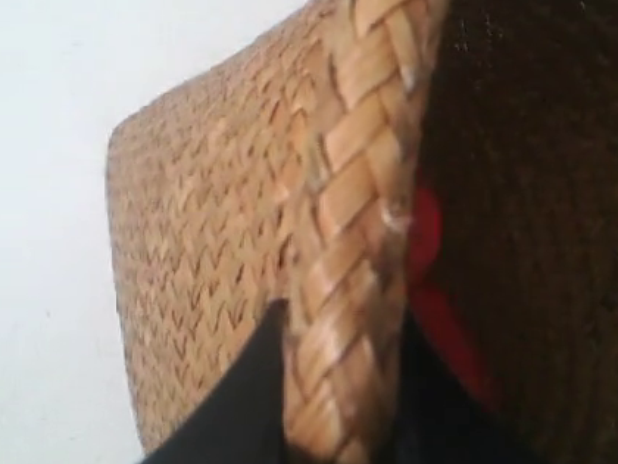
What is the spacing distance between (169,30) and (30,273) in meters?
0.244

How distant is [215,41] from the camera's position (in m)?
0.582

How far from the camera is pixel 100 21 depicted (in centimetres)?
56.9

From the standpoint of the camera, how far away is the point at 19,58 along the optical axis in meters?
0.527

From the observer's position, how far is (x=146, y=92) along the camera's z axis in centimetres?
53.4

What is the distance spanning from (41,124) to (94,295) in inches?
5.50

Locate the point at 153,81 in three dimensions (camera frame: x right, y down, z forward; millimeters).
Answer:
(-117, -113, 541)

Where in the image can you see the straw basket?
[365, 174]

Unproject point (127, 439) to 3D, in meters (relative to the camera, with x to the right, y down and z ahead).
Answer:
(-0.092, 0.105, 0.387)

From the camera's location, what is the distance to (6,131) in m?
0.486

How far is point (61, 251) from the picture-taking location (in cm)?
44.2

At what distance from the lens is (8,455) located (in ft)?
1.217

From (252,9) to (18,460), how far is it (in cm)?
40.0

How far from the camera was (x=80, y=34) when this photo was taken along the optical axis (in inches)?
21.84
